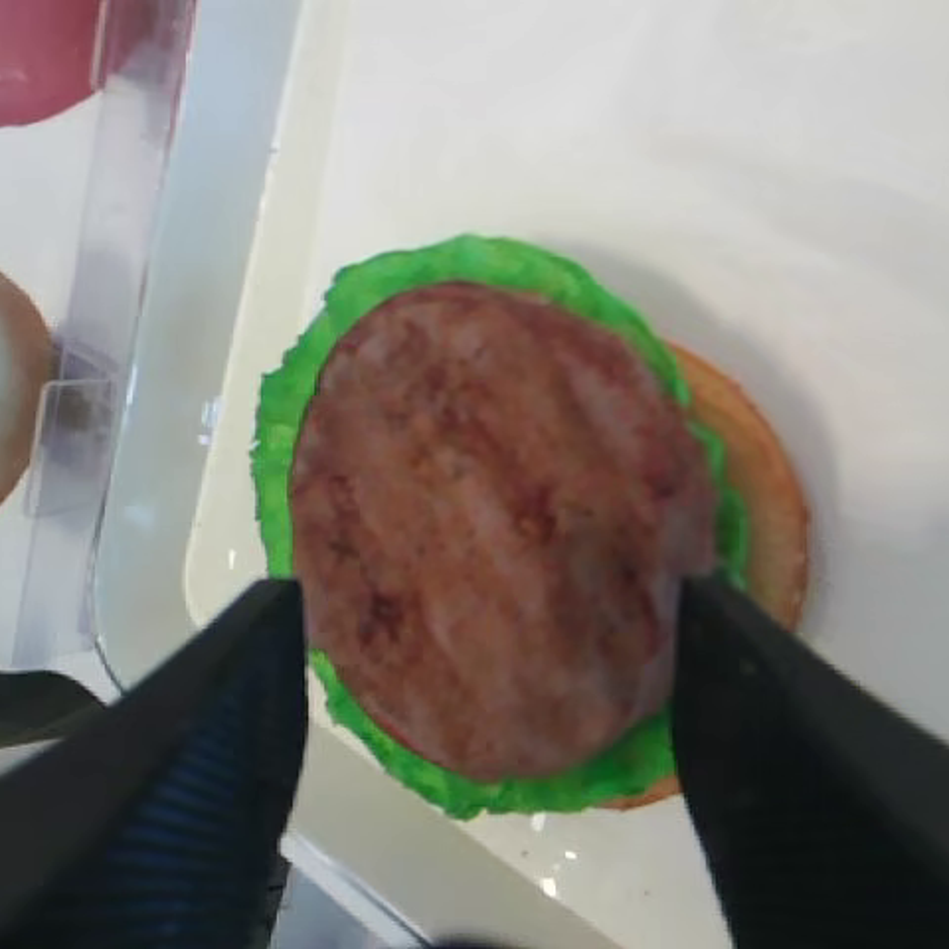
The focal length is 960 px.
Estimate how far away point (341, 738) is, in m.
0.26
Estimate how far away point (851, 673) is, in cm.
18.3
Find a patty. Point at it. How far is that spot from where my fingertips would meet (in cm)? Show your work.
Where the fingertips would meet: at (488, 642), depth ~ 12.2 cm
Patty: at (501, 489), depth ~ 15.9 cm
Forward = object depth - fingertip depth = 15.9 - 12.2 = 3.7 cm
Right of the fingertips ~ 0.2 cm
Down from the fingertips ~ -1.8 cm
Distance = sqrt(forward**2 + right**2 + down**2) = sqrt(3.7**2 + 0.2**2 + (-1.8)**2) = 4.1 cm
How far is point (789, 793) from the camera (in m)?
0.08
